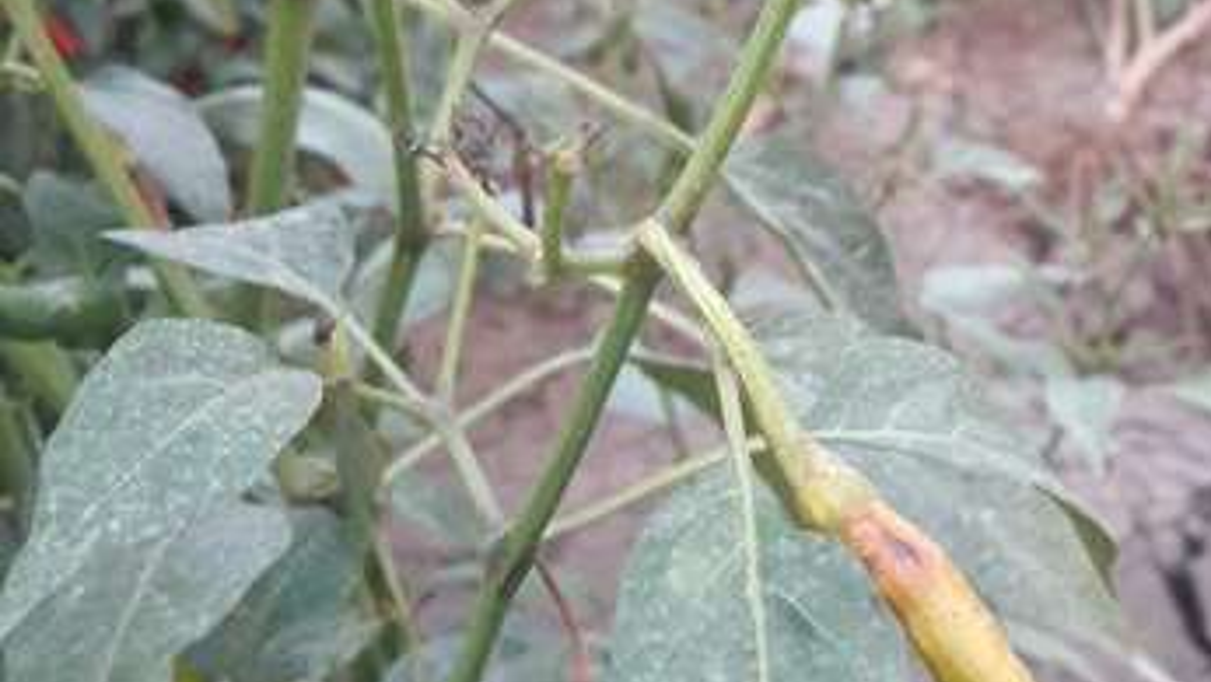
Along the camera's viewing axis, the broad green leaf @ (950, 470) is 0.613 metres out.
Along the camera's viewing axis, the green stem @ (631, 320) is 0.577 metres out.
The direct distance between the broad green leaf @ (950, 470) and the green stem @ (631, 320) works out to 0.063 metres.
